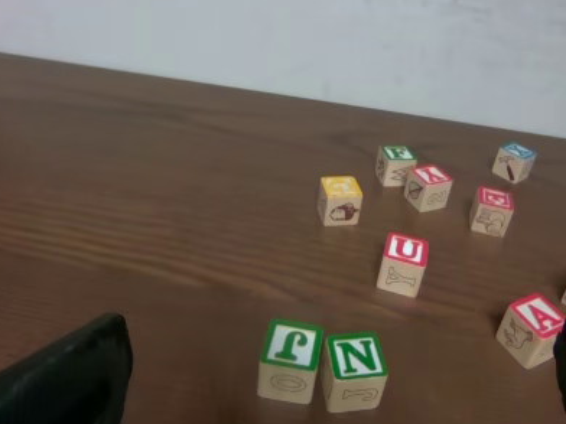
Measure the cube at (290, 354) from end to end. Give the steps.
Physical span ~ 4.1 cm
Edge pixels: (281, 399), (297, 321)
Span in pixels = sqrt((297 - 281)**2 + (399 - 321)**2) = 80 px
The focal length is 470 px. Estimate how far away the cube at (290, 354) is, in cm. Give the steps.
Depth = focal length * physical span / span in pixels = 470 * 4.1 / 80 = 24.1 cm
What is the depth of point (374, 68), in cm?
58.6
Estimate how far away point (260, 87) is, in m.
0.610
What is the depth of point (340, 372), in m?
0.243
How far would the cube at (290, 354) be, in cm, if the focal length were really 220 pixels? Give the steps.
Depth = focal length * physical span / span in pixels = 220 * 4.1 / 80 = 11.3 cm
